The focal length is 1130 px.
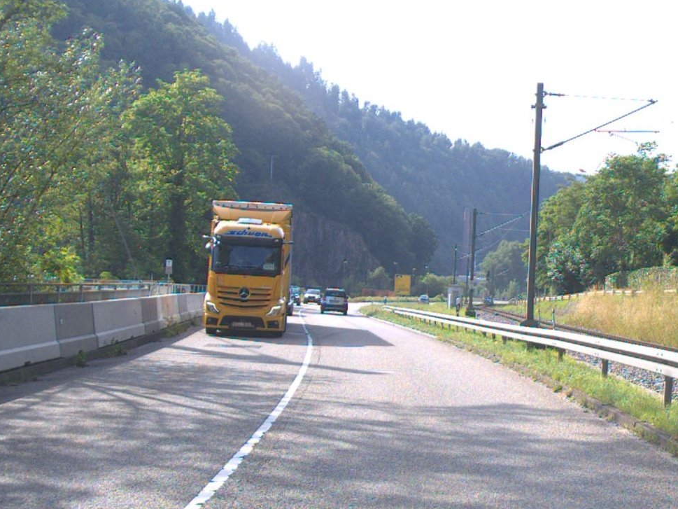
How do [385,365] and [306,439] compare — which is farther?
[385,365]

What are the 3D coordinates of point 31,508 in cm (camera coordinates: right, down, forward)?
(-215, 171, 824)

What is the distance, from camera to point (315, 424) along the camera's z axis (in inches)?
516

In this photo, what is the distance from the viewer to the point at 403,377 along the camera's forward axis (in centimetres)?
2029

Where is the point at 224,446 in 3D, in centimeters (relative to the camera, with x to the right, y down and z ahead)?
(-113, 181, 1138)

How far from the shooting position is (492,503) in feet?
27.2

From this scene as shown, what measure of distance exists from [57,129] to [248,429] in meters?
13.9

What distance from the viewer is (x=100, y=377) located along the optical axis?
19275 mm

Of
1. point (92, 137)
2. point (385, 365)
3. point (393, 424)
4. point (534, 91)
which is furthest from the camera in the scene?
point (534, 91)

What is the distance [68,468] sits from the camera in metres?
10.0

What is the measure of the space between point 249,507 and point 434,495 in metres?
1.42

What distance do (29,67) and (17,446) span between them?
1373cm

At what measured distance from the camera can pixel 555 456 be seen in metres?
10.6

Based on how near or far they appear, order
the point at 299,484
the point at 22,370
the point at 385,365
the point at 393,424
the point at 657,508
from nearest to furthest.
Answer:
the point at 657,508, the point at 299,484, the point at 393,424, the point at 22,370, the point at 385,365

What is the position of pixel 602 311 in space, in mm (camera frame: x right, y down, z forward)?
(12968, 2690, 54864)

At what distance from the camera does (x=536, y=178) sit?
114ft

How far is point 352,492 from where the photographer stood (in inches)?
343

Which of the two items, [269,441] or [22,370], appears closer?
[269,441]

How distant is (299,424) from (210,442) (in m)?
1.75

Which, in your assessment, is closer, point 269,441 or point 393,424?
point 269,441

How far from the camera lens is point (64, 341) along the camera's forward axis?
2114 centimetres

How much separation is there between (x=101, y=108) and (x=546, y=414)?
630 inches

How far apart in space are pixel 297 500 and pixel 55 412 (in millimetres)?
6657
